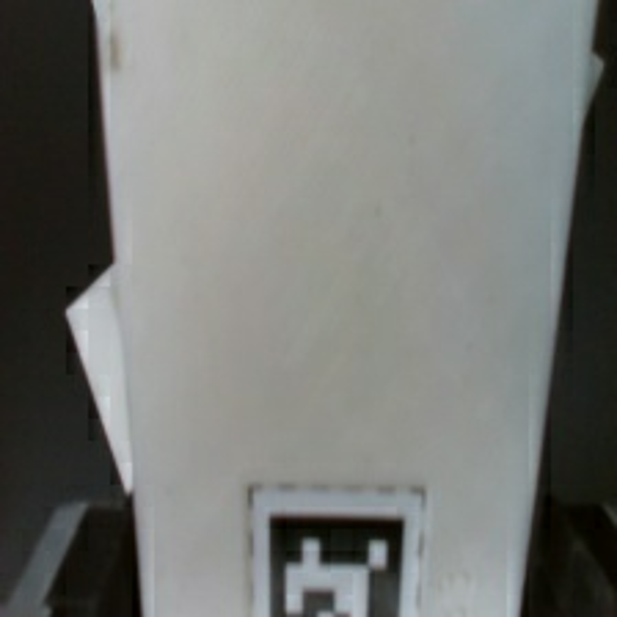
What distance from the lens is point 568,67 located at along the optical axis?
0.177 feet

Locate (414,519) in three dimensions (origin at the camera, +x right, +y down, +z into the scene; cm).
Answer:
(1.5, 1.8, 6.5)

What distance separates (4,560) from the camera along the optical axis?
0.943 ft

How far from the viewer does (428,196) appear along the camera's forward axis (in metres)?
0.052

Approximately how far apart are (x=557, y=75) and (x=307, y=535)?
4.8 cm

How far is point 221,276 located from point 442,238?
26 mm

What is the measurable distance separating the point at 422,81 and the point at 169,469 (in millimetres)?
42

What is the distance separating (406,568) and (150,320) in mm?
43

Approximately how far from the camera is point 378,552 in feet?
0.220

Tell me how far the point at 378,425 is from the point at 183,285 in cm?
2.9

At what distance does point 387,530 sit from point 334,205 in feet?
0.100

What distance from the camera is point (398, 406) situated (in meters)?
0.060

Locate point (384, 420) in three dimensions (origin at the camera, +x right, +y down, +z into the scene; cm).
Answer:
(1.0, 0.9, 6.1)

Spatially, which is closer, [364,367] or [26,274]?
[364,367]

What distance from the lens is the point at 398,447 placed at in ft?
0.204

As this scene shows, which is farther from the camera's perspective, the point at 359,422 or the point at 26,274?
the point at 26,274

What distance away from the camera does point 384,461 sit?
0.207 feet

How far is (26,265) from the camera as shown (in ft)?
0.778

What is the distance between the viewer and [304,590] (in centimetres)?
6.8

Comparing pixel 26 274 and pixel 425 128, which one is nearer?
pixel 425 128

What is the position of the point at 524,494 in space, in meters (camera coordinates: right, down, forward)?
(0.029, 0.015, 0.059)
